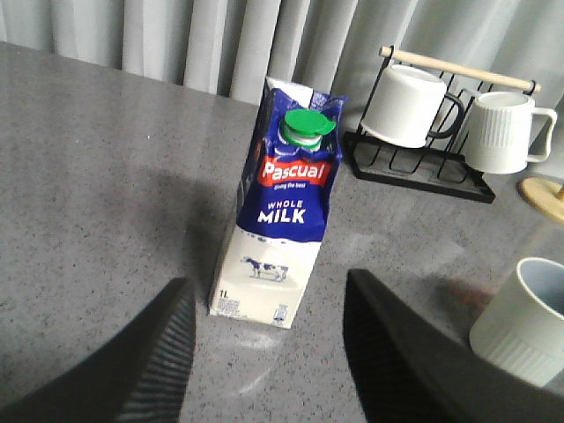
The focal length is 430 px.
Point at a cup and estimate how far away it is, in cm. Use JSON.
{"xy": [408, 96], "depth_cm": 56.8}
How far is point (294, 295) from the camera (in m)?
0.362
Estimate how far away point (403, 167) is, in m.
0.699
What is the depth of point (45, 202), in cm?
44.2
